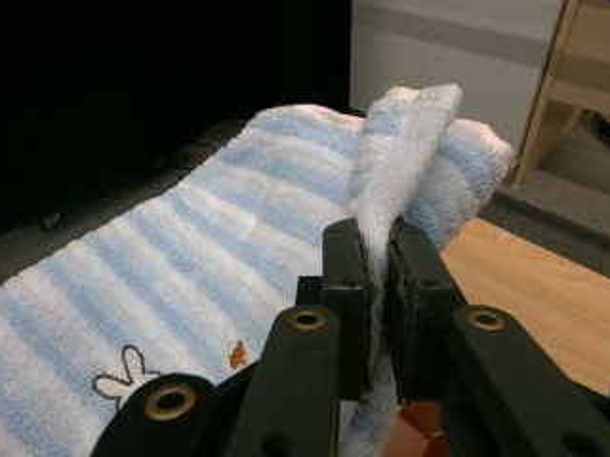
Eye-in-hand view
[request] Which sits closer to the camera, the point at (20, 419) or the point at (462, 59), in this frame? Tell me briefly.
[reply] I'd say the point at (20, 419).
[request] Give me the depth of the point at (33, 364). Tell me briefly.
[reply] I'd estimate 134 mm.
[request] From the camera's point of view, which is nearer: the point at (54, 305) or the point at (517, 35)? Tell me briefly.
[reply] That's the point at (54, 305).
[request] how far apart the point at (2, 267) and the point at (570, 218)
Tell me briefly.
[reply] 1743 mm
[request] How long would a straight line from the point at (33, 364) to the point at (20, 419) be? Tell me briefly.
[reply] The distance is about 20 mm.
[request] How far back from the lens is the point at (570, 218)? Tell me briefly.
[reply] 1223 mm, roughly.
